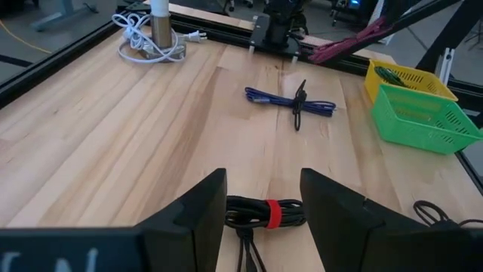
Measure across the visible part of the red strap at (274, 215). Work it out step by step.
Actual size ≈ 3.0 cm
Edges: (274, 199), (274, 228)
Apparent size = 228 - 199 = 29 px
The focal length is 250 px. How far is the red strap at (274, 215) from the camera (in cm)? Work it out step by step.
Depth = focal length * actual size / apparent size = 250 * 3.0 / 29 = 25.9 cm
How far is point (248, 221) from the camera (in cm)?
25.1
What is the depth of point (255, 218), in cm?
25.4
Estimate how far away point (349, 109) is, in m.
0.489
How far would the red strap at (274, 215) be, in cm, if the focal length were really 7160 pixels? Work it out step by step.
Depth = focal length * actual size / apparent size = 7160 * 3.0 / 29 = 740.7 cm
